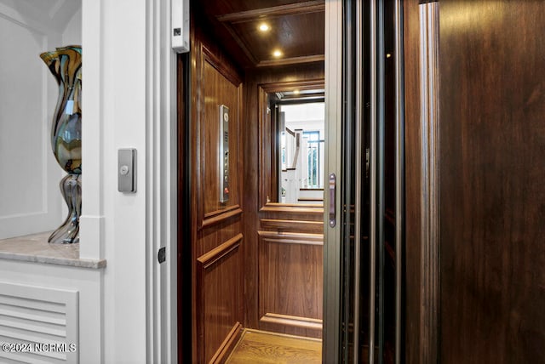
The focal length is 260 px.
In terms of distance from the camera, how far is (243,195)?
2.21 meters

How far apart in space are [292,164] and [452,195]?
1814mm

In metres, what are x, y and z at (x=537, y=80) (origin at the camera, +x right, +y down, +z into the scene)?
(0.27, -0.10, 0.27)

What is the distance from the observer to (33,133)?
139 centimetres

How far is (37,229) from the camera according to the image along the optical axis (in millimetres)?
1385

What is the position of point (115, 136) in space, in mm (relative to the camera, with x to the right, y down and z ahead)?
(-545, -158, 919)

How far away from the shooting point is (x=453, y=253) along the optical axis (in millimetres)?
484

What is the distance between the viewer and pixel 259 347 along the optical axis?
1994mm

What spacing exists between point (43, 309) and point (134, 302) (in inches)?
14.7

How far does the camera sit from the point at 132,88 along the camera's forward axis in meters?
0.90

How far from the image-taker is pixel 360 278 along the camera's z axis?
0.97 meters

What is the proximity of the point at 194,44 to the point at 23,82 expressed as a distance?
889mm

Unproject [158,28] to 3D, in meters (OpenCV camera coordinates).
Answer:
(-0.40, -0.54, 0.93)

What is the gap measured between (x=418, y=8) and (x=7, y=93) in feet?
5.77

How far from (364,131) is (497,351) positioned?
2.62 feet

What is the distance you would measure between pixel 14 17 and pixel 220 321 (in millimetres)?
2020

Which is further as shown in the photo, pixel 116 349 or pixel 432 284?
pixel 116 349

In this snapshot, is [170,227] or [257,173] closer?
[170,227]

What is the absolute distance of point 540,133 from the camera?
266 millimetres

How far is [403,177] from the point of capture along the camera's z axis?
0.90 m

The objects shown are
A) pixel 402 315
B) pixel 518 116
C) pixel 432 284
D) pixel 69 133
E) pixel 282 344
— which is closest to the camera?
pixel 518 116

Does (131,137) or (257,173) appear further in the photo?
(257,173)

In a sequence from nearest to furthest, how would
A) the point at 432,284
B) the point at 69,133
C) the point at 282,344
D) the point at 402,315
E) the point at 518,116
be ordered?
the point at 518,116 < the point at 432,284 < the point at 402,315 < the point at 69,133 < the point at 282,344
